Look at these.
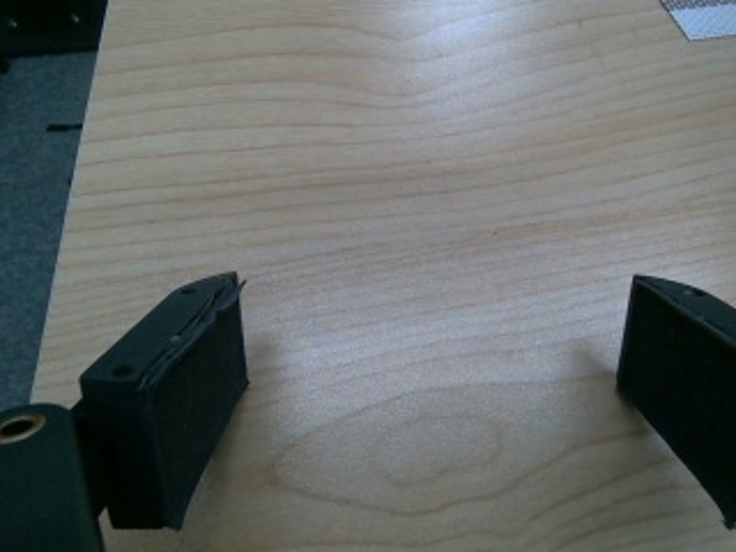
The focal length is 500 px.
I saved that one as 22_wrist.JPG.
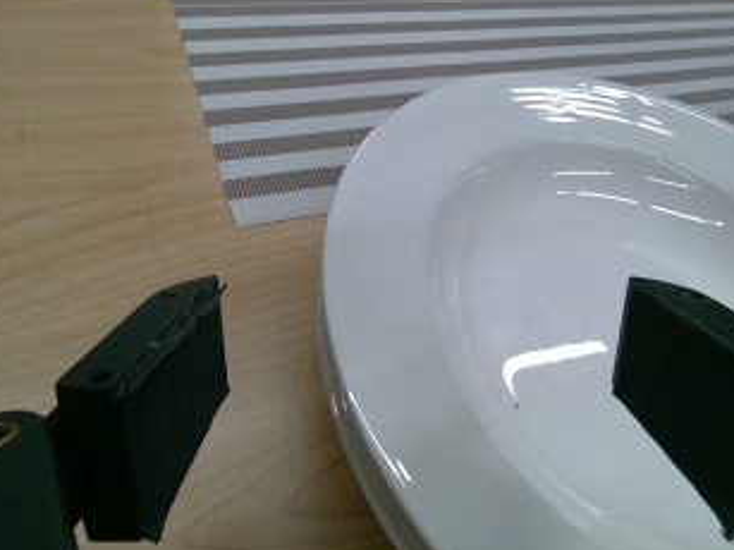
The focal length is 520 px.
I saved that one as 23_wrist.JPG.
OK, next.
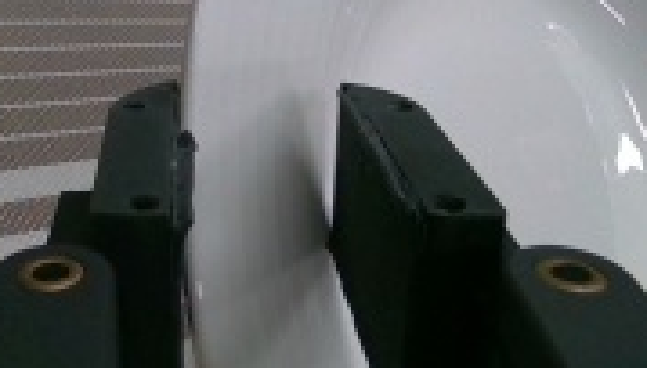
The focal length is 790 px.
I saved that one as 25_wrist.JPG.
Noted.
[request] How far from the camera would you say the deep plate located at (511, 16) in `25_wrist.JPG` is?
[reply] The deep plate located at (511, 16) in `25_wrist.JPG` sits 176 mm from the camera.
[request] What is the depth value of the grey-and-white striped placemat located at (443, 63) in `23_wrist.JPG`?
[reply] The z-distance from the camera to the grey-and-white striped placemat located at (443, 63) in `23_wrist.JPG` is 294 mm.
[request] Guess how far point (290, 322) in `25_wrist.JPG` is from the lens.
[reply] Seen from the camera, point (290, 322) in `25_wrist.JPG` lies at a depth of 93 mm.
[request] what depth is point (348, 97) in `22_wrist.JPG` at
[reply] The scene depth at point (348, 97) in `22_wrist.JPG` is 142 mm.
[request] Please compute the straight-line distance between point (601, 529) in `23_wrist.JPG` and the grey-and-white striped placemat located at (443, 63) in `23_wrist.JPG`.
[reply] Straight-line distance, point (601, 529) in `23_wrist.JPG` to the grey-and-white striped placemat located at (443, 63) in `23_wrist.JPG`: 253 mm.
